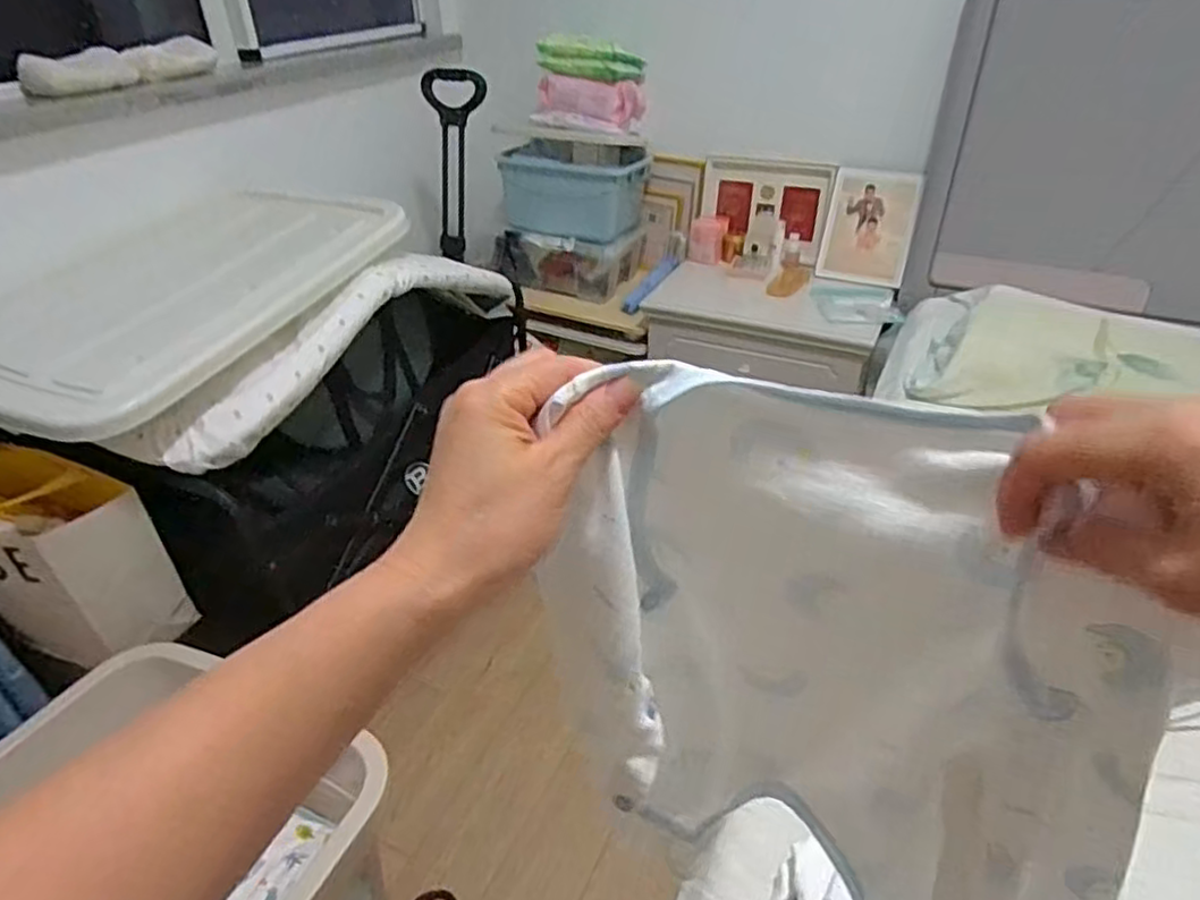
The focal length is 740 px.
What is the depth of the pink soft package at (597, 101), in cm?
178.5
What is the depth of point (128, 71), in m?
1.248
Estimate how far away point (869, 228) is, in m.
1.671
